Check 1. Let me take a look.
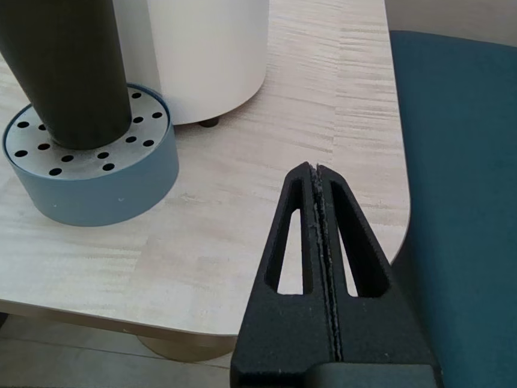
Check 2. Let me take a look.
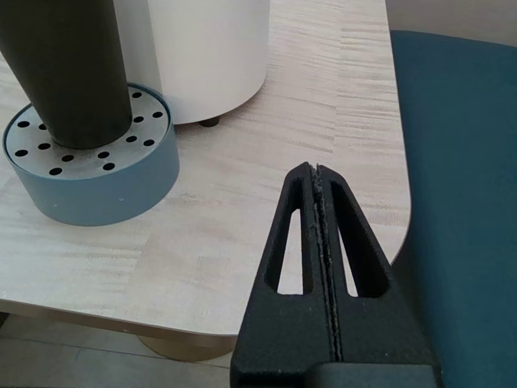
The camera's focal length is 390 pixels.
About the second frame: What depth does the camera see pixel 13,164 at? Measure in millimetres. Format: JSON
{"result_mm": 263}

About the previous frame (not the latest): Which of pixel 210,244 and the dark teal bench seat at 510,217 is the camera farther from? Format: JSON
{"result": "dark teal bench seat at 510,217"}

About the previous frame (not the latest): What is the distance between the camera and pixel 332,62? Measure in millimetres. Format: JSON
{"result_mm": 461}

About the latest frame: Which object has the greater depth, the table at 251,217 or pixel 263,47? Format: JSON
{"result": "pixel 263,47"}

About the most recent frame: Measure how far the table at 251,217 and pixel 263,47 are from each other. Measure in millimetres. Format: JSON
{"result_mm": 177}

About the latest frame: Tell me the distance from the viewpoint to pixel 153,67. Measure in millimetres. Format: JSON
{"result_mm": 315}

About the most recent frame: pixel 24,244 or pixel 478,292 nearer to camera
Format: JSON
{"result": "pixel 24,244"}

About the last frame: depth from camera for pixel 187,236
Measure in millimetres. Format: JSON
{"result_mm": 283}

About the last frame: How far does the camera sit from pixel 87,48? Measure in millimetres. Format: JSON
{"result_mm": 234}

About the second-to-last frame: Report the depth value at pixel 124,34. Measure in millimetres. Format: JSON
{"result_mm": 295}

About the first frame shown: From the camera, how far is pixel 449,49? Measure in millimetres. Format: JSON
{"result_mm": 1062}

